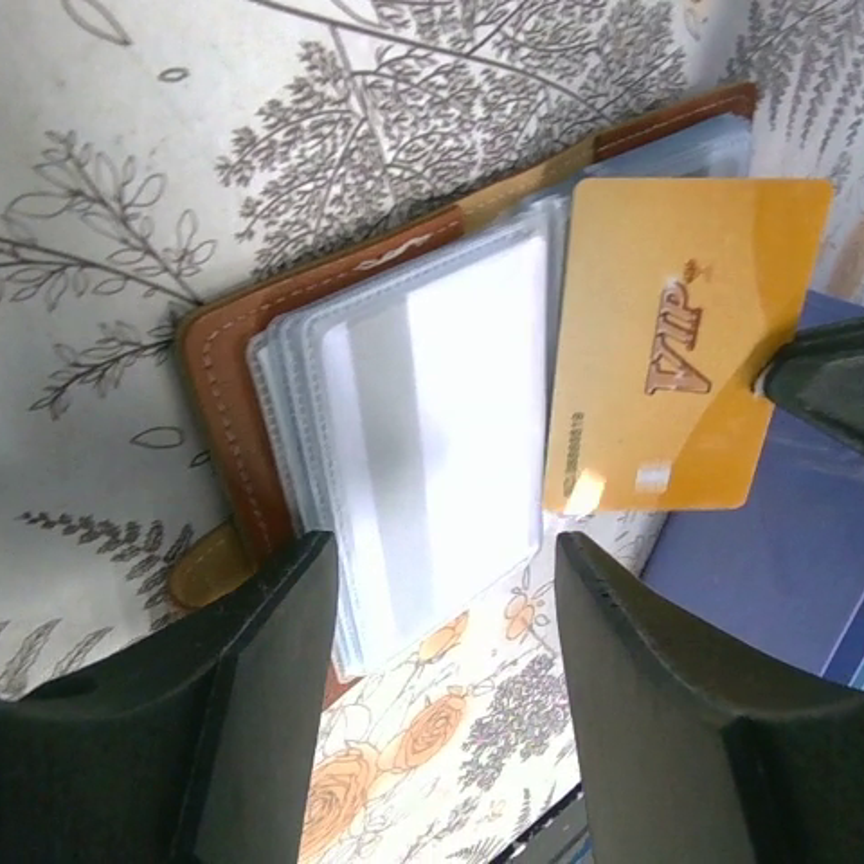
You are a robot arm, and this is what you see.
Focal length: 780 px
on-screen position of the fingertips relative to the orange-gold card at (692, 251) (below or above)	Below.
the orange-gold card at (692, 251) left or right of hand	Right.
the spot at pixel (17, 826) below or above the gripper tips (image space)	Below.
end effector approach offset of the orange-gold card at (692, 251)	2.0 inches.
